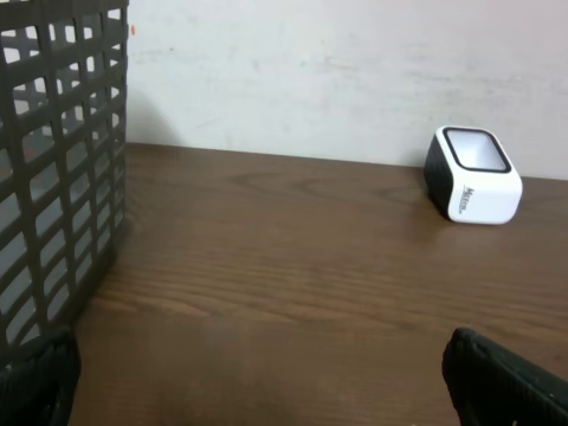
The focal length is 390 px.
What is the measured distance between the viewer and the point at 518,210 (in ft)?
1.81

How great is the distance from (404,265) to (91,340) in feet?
1.00

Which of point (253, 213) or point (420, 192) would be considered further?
point (420, 192)

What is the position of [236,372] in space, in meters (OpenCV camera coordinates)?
(-0.036, 0.117, 0.281)

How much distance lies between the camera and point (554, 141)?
24.65 inches

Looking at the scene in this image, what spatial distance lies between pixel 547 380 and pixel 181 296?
0.30 m

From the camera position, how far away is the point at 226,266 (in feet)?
1.24

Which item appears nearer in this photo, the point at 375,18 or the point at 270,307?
the point at 270,307

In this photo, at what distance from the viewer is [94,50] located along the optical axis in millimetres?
242

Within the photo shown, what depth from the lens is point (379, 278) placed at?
391 millimetres

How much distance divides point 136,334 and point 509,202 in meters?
0.44

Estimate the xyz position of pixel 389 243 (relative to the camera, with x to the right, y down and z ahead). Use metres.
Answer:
(0.120, 0.034, 0.447)

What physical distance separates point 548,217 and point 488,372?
55.6 cm

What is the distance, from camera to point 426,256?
0.43 m

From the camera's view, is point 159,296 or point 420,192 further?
point 420,192

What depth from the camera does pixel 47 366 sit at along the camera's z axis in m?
0.08

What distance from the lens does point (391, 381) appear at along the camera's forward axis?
11.45 inches

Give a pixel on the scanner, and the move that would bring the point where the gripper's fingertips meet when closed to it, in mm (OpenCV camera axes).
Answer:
[475,175], offset (233, -78, 374)
